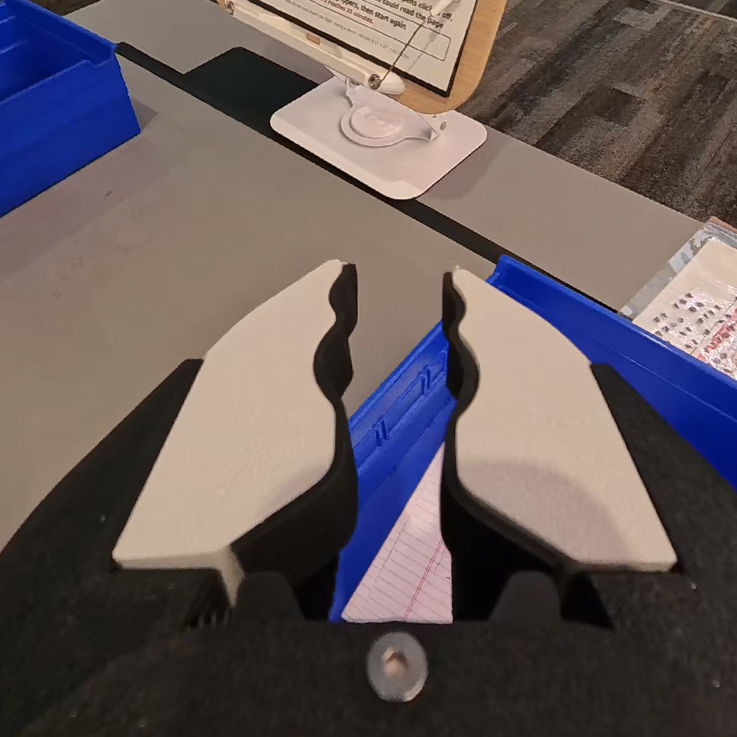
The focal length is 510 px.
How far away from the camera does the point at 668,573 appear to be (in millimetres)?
62

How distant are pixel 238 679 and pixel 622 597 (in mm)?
42

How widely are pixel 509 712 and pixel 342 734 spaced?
15mm

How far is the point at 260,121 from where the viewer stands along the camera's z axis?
595 millimetres

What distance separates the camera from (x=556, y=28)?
2.003 metres

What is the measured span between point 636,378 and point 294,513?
327 mm

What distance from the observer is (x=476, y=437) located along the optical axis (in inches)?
3.10

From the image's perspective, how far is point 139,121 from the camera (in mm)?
604

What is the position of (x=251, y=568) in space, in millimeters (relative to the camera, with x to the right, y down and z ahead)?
(-14, 24, 67)

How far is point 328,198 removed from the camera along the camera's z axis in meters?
0.524

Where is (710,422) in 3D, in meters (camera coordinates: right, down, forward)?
(0.220, 0.032, 0.315)

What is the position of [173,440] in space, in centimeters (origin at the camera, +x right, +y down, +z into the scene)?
(-2.9, 1.0, 8.0)

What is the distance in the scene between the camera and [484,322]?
0.102 m

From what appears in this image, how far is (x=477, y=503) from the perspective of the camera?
70 mm

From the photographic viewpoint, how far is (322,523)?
73 mm

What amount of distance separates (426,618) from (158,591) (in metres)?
0.304

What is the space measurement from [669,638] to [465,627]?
0.023m
